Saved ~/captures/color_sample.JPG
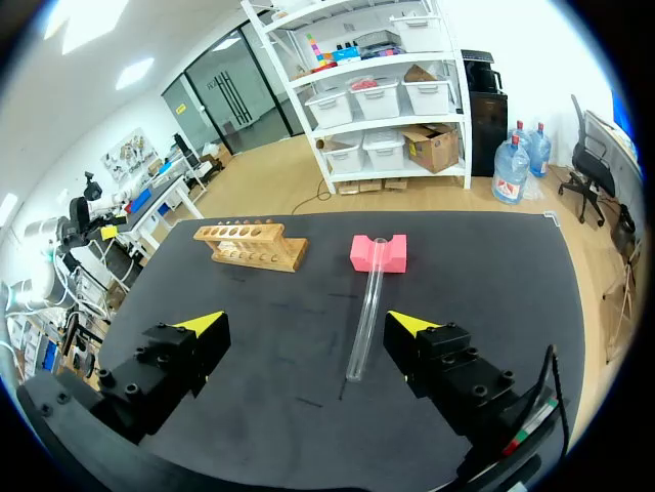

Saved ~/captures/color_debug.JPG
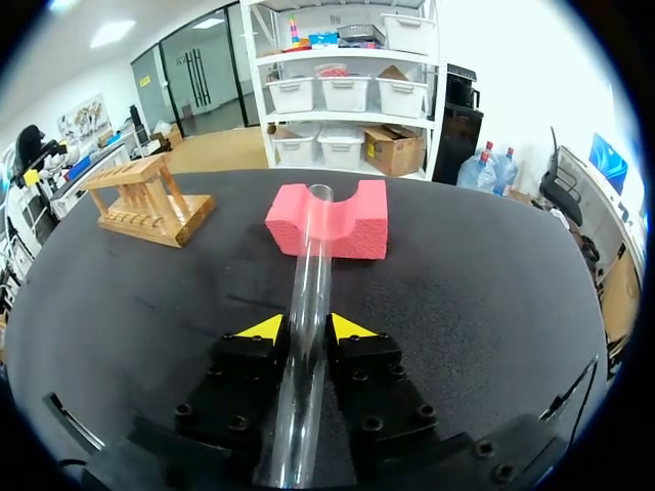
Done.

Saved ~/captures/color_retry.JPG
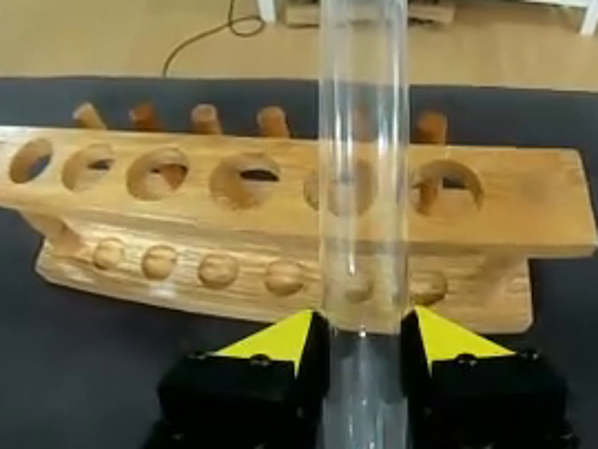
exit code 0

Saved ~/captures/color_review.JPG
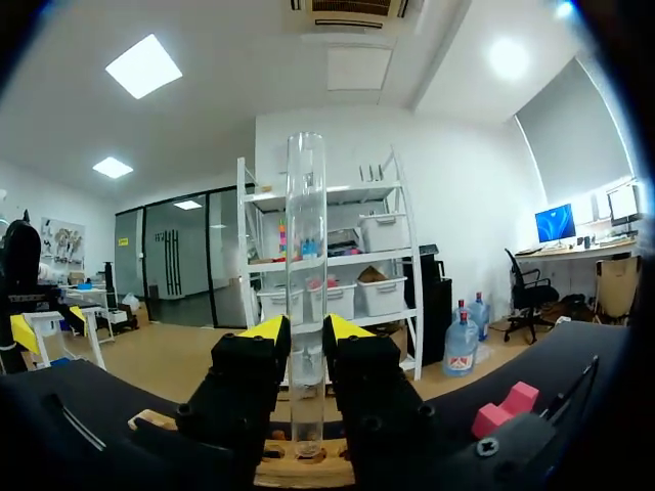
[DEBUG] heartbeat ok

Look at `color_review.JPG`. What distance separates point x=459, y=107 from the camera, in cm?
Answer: approximately 171.8 cm
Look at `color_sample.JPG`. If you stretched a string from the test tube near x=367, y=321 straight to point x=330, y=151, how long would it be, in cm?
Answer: approximately 149.9 cm
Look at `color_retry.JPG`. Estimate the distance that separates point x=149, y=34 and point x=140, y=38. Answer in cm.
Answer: approximately 3.9 cm
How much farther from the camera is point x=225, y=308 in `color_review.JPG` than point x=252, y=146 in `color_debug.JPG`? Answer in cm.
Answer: 66.5 cm
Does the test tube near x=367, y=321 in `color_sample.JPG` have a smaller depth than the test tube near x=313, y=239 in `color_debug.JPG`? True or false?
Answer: false
